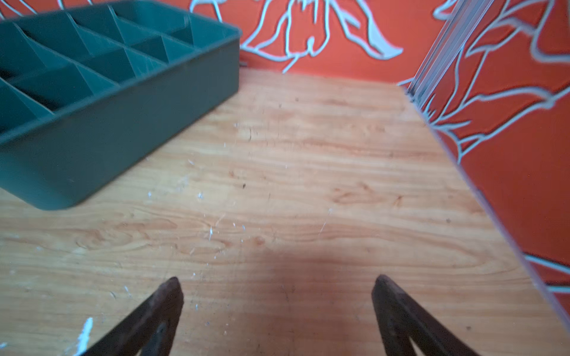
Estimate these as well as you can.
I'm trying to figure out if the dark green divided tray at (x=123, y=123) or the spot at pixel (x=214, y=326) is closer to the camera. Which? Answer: The spot at pixel (x=214, y=326) is the nearer one.
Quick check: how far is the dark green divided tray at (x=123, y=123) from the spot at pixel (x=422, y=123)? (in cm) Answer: Straight line: 42.1 cm.
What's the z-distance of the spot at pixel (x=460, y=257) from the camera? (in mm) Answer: 197 mm, roughly.
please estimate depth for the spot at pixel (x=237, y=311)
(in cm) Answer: Depth: 15.4 cm.
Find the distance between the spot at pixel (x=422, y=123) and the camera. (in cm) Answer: Maybe 33.7 cm.
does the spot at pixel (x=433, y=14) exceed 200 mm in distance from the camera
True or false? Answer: True
